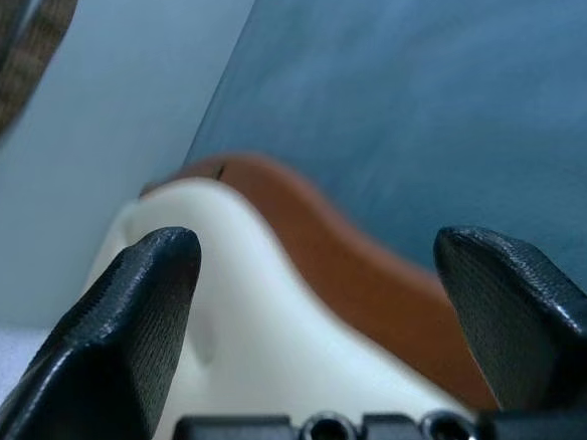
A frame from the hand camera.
[request] please estimate depth for point x=453, y=302
Use a full sentence.
[reply] Along the camera's viewing axis, point x=453, y=302 is 9.9 cm out.
[request] Which one is deeper in the image, point x=388, y=209 or point x=423, y=399? Use a full sentence.
[reply] When point x=423, y=399 and point x=388, y=209 are compared by camera distance, the farther is point x=388, y=209.
[request] Taking 20 cm as the threshold, is point x=427, y=121 beyond it from the camera? (yes/no)
[reply] Yes
[request] I'm trying to figure out if point x=315, y=335 or point x=409, y=387 is closer to the camera. Which? Use a full sentence.
[reply] Between point x=409, y=387 and point x=315, y=335, the nearer to the camera turns out to be point x=409, y=387.
